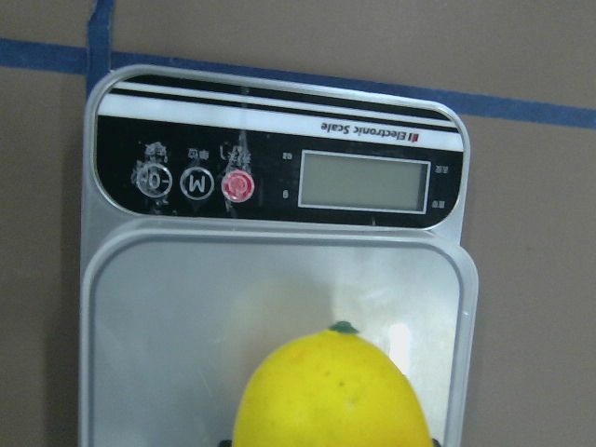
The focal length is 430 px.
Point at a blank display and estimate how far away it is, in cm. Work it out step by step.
Pixel: (366, 182)
Endpoints: (361, 210), (366, 156)
Size in pixels = √((366 − 361)² + (210 − 156)²) = 54 px
True size ≈ 2.3 cm
Depth = focal length × true size / size in pixels = 430 × 2.3 / 54 = 18.3 cm
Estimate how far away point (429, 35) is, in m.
0.193
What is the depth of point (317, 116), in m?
0.174
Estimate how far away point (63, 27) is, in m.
0.158
